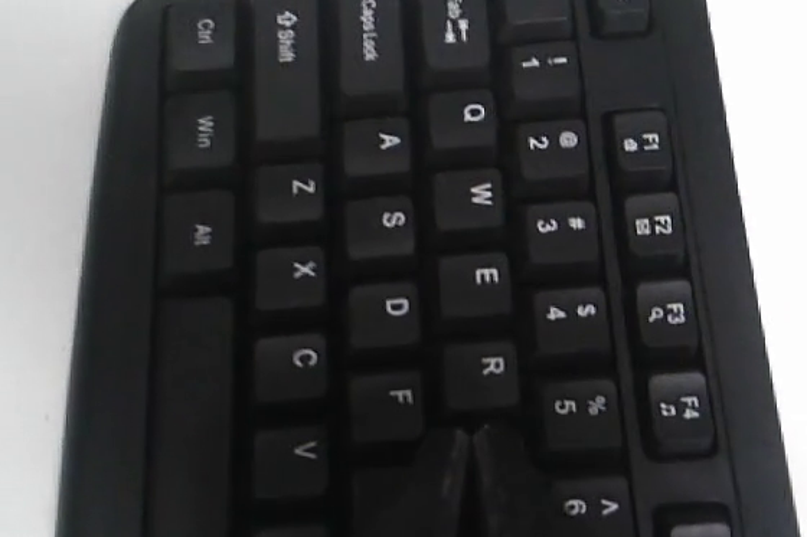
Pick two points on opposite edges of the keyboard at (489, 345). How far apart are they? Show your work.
Physical size ≈ 14.1 cm
Edge pixels: (75, 345), (763, 345)
Size in the image = 763 − 75 = 688 px
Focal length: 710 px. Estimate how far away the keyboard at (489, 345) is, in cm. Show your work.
Distance = focal length × physical size ÷ size in the image = 710 × 14.1 ÷ 688 = 14.6 cm
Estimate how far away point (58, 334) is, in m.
0.162
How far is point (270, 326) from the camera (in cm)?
14.5
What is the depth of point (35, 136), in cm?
17.3
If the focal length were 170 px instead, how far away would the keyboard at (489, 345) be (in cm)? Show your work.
Distance = focal length × physical size ÷ size in the image = 170 × 14.1 ÷ 688 = 3.5 cm
